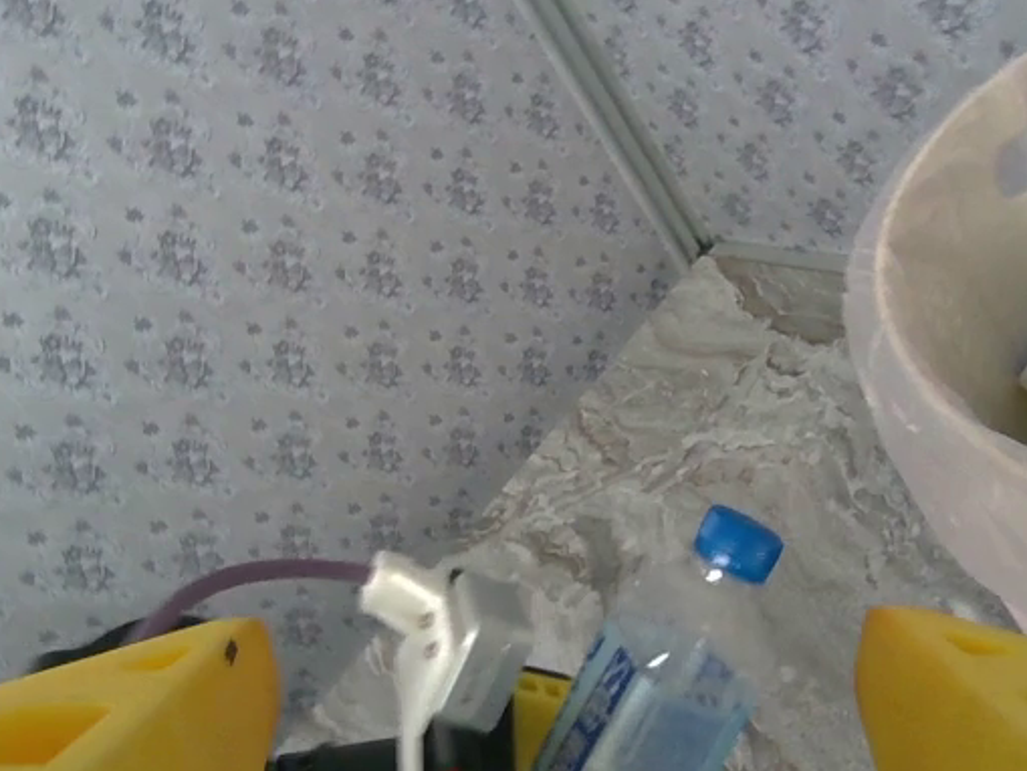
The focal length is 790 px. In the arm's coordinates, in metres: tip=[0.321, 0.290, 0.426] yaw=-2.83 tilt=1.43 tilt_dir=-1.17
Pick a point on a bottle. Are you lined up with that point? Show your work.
Bottle: pixel (656, 713)
Where the gripper would land if lowered straight down: below the picture
Error right in the picture ≈ -0.071 m
Error up in the picture ≈ 0.107 m
Picture right, in the arm's axes = (cos(yaw), sin(yaw)) = (cos(-2.83), sin(-2.83)) = (-0.952, -0.307)
Picture up, in the arm's axes = (-sin(yaw), cos(yaw)) = (0.307, -0.952)
Move = error right · picture right + error up · picture up = -0.071 · (-0.952, -0.307) + 0.107 · (0.307, -0.952) = (0.100, -0.080) m
Target = tip + move = (0.321, 0.290) + (0.100, -0.080) = (0.421, 0.210) m
Distance to move = √(0.100² + (-0.080)²) = 0.128 m
Lined up (within 0.02 m)? 0.128 ≥ 0.02, so no
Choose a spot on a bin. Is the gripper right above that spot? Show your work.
Bin: pixel (969, 249)
Where the gripper would land if lowered straight down: below the picture
Error right in the picture ≈ 0.109 m
Error up in the picture ≈ 0.231 m
Picture right, in the arm's axes = (cos(yaw), sin(yaw)) = (cos(-2.83), sin(-2.83)) = (-0.952, -0.307)
Picture up, in the arm's axes = (-sin(yaw), cos(yaw)) = (0.307, -0.952)
Move = error right · picture right + error up · picture up = 0.109 · (-0.952, -0.307) + 0.231 · (0.307, -0.952) = (-0.033, -0.253) m
Target = tip + move = (0.321, 0.290) + (-0.033, -0.253) = (0.288, 0.037) m
Distance to move = √((-0.033)² + (-0.253)²) = 0.255 m
Lined up (within 0.02 m)? 0.255 ≥ 0.02, so no
